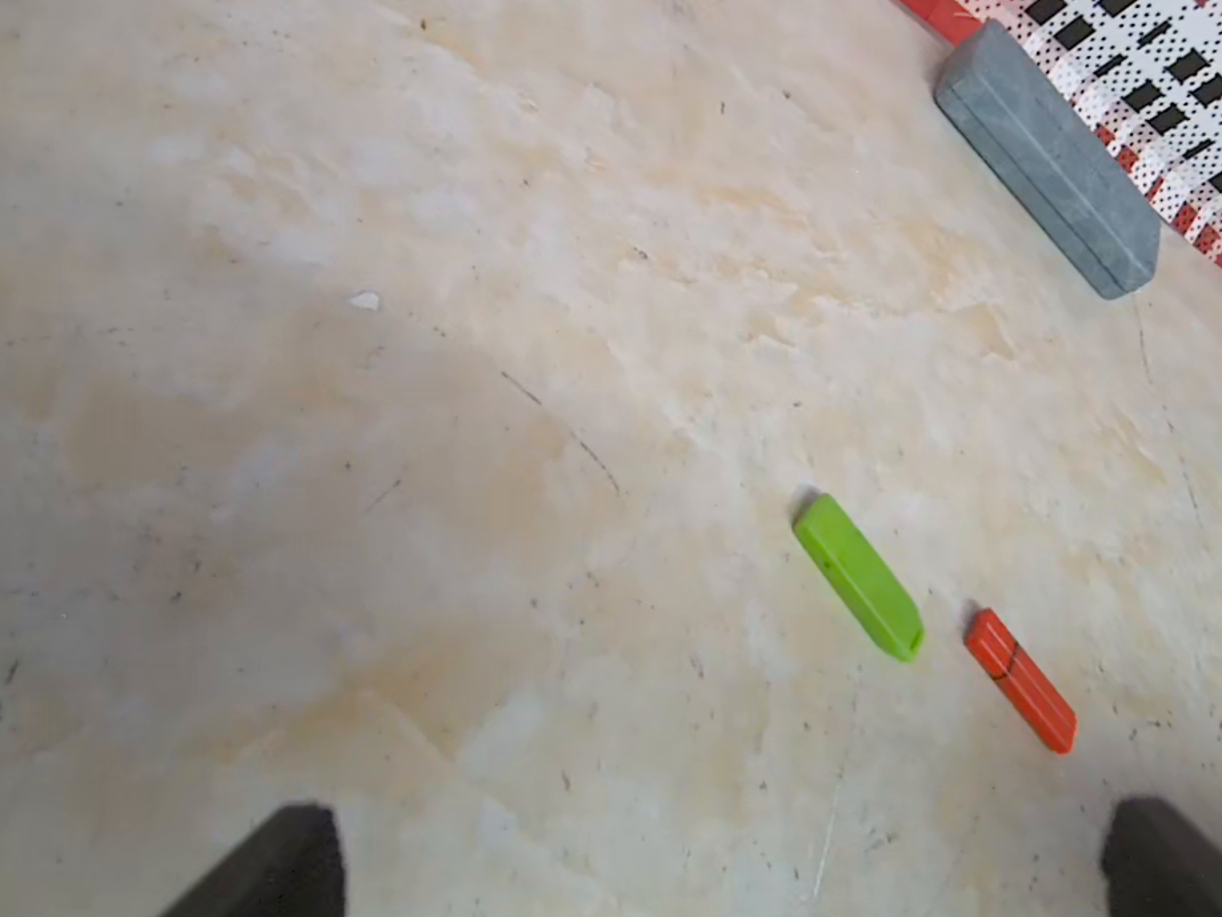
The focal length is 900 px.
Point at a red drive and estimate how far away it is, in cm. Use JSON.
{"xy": [1018, 676], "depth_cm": 33.5}
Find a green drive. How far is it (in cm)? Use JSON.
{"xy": [857, 575], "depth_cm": 30.5}
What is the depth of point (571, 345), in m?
0.28
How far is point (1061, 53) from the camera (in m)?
0.62
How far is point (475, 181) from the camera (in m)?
0.28
